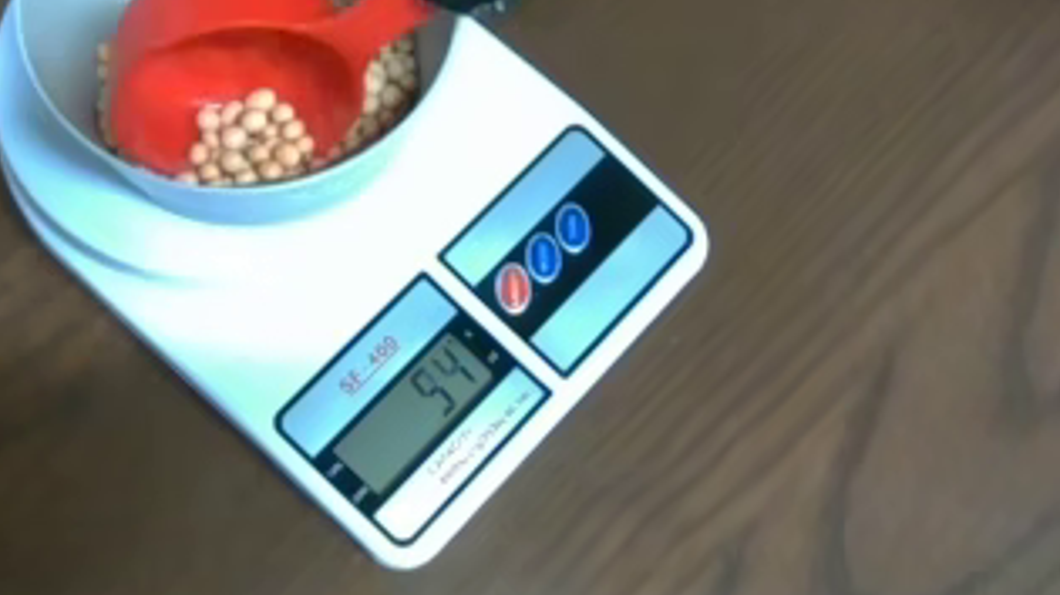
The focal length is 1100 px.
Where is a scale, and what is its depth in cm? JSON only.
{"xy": [395, 327], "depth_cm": 33.7}
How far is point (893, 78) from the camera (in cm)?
39.8
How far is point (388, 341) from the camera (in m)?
0.336
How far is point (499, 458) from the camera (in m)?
0.334
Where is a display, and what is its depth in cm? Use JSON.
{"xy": [449, 378], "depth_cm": 33.7}
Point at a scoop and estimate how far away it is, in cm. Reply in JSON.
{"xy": [230, 31], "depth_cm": 26.5}
